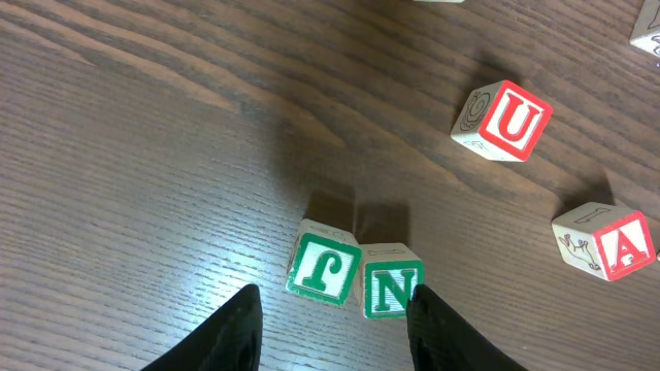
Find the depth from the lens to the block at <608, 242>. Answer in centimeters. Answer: 17
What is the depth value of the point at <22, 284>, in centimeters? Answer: 17
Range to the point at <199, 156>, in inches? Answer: 7
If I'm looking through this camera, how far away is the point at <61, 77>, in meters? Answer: 0.17
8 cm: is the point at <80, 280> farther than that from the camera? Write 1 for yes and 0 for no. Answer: 1
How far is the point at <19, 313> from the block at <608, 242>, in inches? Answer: 12
